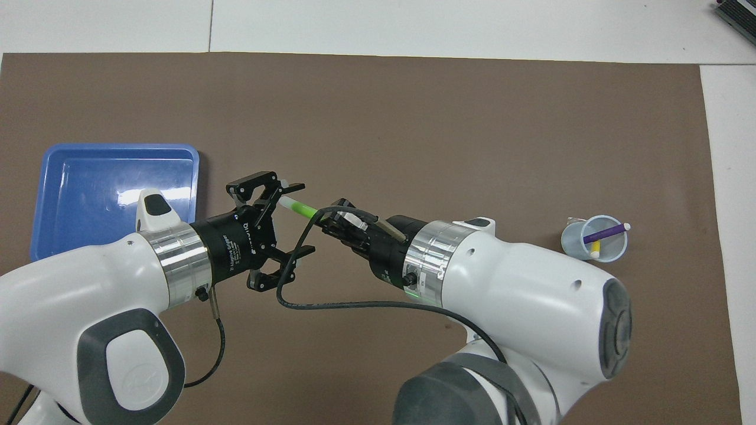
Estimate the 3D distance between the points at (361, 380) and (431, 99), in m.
0.630
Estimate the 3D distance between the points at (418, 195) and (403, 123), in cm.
17.2
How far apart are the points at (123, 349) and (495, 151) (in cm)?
77.8
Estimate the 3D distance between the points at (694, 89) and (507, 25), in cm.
45.4
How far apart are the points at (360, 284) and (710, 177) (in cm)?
80.8
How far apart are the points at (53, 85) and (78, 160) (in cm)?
19.7
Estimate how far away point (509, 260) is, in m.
0.325
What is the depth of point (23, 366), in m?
0.330
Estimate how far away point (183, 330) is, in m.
0.831
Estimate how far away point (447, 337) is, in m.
0.848
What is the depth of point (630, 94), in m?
0.930
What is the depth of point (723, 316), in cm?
85.6
